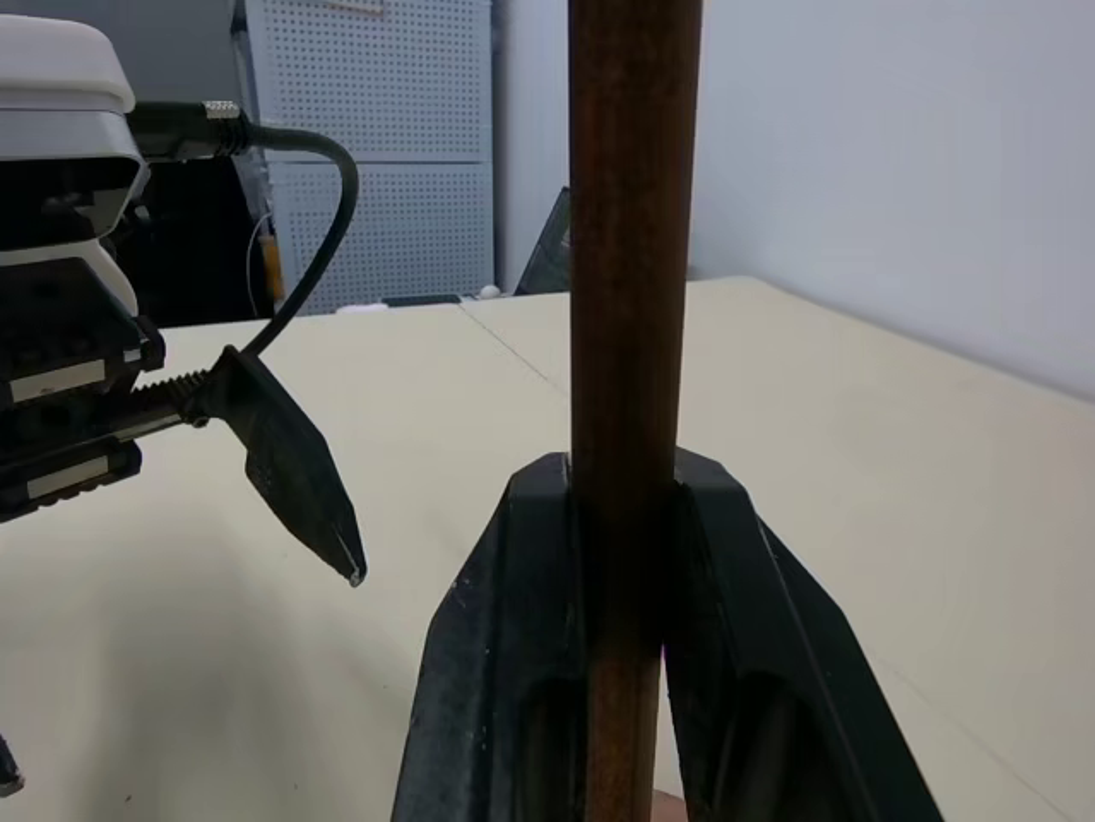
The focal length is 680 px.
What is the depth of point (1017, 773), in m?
0.228
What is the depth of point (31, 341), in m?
0.140
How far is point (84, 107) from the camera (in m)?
0.124
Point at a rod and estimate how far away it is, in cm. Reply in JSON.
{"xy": [633, 47], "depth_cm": 6.4}
